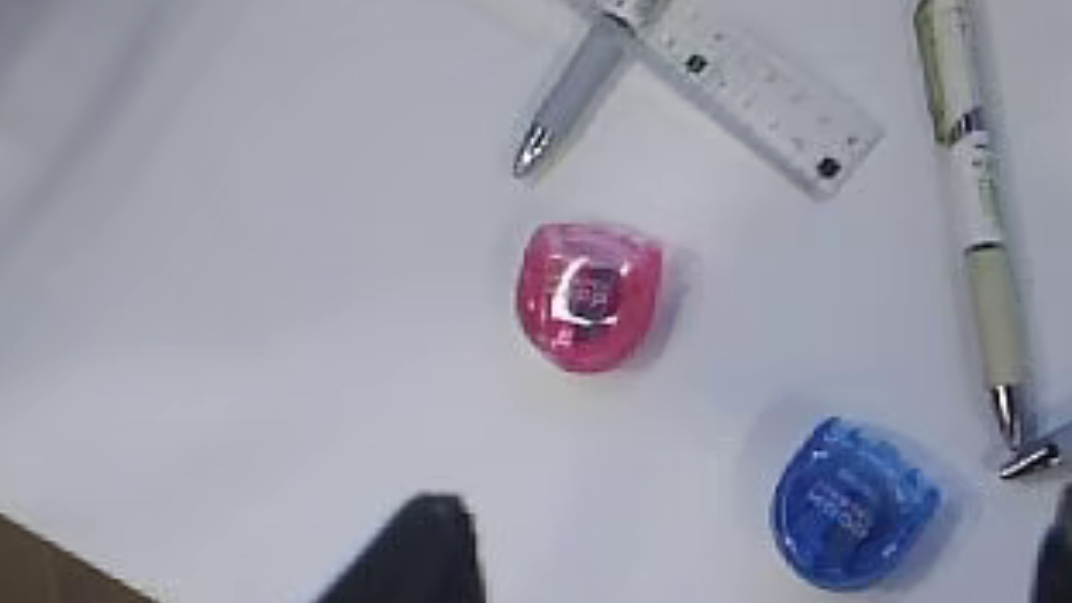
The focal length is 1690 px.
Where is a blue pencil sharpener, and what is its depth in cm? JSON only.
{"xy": [853, 504], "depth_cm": 42.9}
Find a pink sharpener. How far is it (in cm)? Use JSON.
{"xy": [587, 298], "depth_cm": 46.0}
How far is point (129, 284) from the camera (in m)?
0.503
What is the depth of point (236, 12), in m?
0.530
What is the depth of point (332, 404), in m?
0.480
